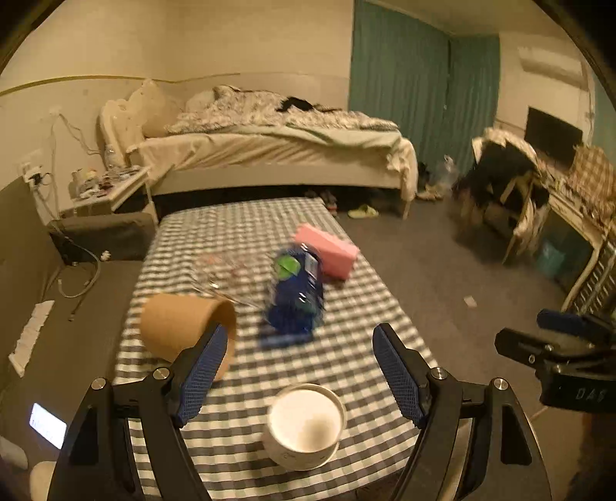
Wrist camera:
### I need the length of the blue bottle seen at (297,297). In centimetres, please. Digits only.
12.8

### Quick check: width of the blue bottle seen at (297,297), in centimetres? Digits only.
5.7

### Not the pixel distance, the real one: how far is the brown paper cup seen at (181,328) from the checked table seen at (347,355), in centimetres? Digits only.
18.3

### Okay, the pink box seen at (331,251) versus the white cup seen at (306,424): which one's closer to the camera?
white cup

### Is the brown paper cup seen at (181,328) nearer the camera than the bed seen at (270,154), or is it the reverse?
brown paper cup

